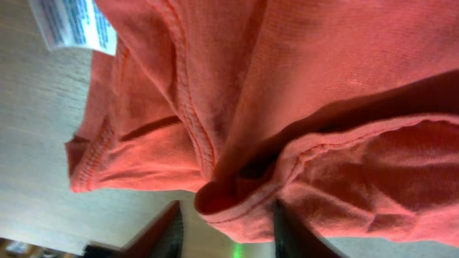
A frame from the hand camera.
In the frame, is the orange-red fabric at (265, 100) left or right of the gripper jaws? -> right
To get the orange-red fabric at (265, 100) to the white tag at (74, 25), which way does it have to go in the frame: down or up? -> up
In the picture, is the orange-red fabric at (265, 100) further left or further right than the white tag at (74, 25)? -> right
